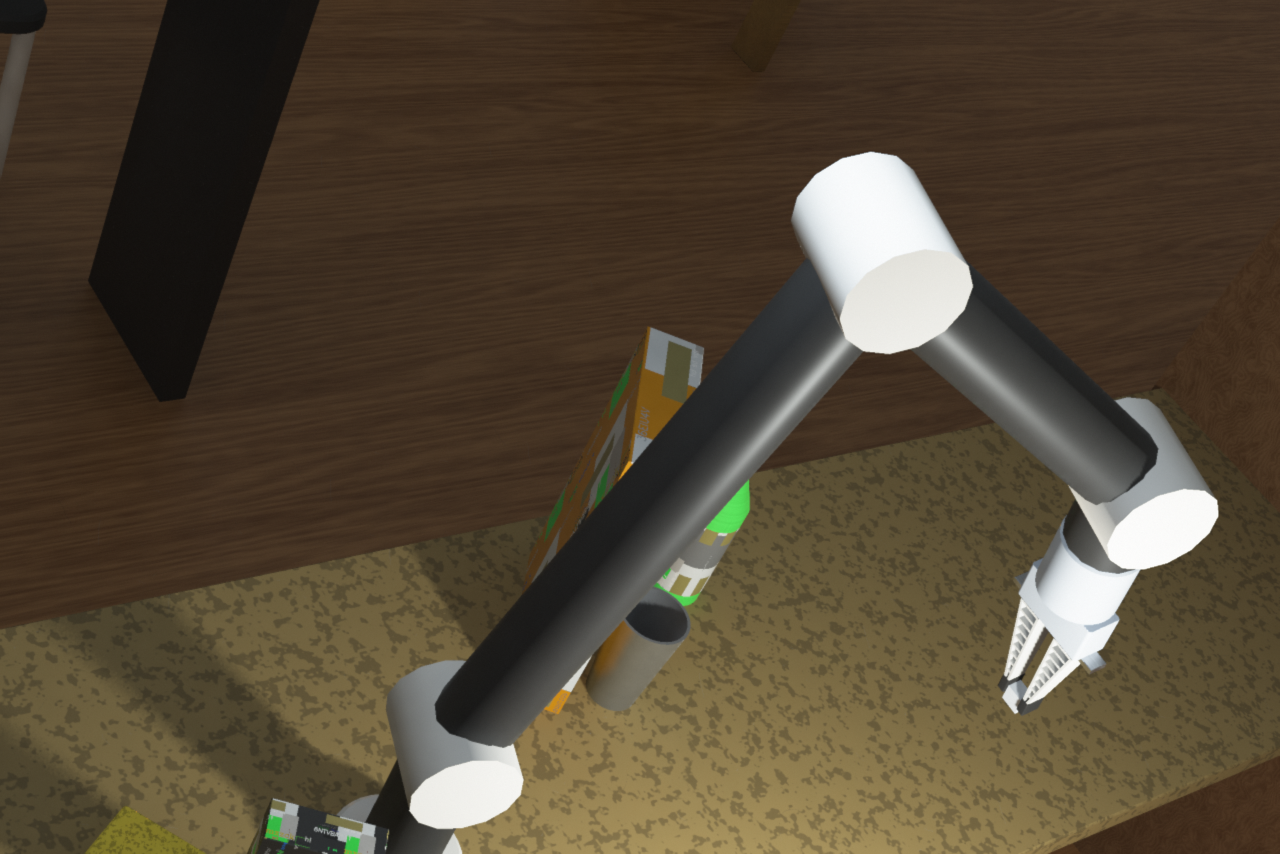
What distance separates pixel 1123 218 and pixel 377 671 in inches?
119.03

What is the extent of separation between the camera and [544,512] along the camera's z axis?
120.40 inches

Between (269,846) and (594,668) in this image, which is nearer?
(269,846)

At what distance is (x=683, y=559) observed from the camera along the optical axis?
2.026 metres

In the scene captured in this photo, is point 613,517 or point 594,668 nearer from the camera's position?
point 613,517

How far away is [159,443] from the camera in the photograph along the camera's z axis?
9.356ft

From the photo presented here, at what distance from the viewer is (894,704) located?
2.086 metres

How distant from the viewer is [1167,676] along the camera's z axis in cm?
229.7

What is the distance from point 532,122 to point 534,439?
890 millimetres

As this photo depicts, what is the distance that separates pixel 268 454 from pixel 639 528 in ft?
5.238

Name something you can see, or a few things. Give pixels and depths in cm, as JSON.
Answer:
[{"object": "block", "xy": [1015, 694], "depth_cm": 175.7}]

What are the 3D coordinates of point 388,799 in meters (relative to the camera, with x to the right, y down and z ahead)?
(-0.199, 0.294, 1.606)

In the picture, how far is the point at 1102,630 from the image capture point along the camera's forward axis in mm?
1634

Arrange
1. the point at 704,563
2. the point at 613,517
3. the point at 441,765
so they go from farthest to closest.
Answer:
the point at 704,563, the point at 441,765, the point at 613,517

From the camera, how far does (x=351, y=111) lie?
11.900 ft

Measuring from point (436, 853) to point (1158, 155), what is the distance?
11.763ft

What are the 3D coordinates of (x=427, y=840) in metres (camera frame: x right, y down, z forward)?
(-0.168, 0.328, 1.610)

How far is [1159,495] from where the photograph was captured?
4.861 ft
